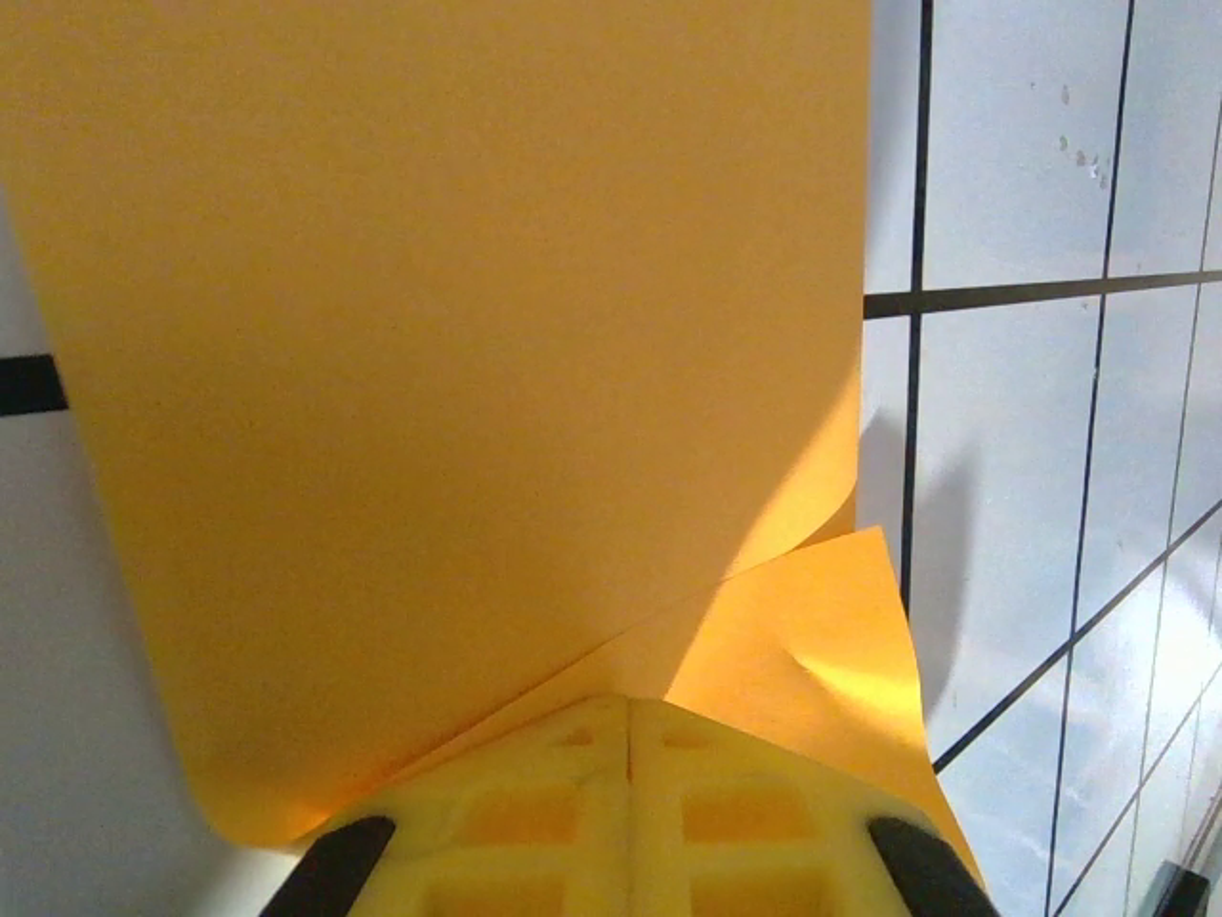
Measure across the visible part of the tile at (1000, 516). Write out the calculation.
True size ≈ 9.4 cm
Edge pixels: (991, 706), (1011, 307)
Apparent size = √((1011 − 991)² + (706 − 307)²) = 400 px
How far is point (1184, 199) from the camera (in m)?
0.232
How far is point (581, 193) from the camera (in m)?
0.080
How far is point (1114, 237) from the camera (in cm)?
19.5
